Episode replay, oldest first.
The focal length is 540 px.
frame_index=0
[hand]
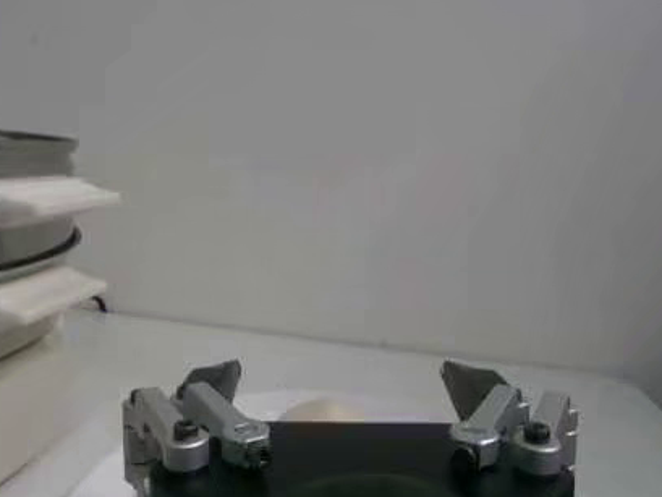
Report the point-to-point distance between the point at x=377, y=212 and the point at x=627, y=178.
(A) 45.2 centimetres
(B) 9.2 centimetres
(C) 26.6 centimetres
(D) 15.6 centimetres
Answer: (C) 26.6 centimetres
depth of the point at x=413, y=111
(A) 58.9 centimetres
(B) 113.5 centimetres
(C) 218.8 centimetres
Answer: (A) 58.9 centimetres
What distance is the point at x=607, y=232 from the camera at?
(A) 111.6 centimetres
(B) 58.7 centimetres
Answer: (B) 58.7 centimetres
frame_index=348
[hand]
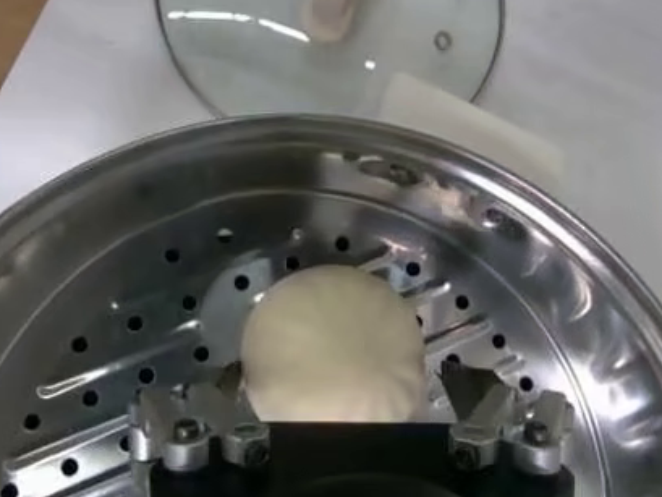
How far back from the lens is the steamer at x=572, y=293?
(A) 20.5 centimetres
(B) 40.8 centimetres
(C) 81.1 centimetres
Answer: (A) 20.5 centimetres
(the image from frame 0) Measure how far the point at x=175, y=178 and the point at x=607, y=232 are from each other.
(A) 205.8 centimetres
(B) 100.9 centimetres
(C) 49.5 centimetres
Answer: (C) 49.5 centimetres
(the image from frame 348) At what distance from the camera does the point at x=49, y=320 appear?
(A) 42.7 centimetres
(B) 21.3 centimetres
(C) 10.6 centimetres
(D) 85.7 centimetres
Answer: (B) 21.3 centimetres
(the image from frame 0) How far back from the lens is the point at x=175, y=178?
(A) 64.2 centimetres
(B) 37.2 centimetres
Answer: (A) 64.2 centimetres
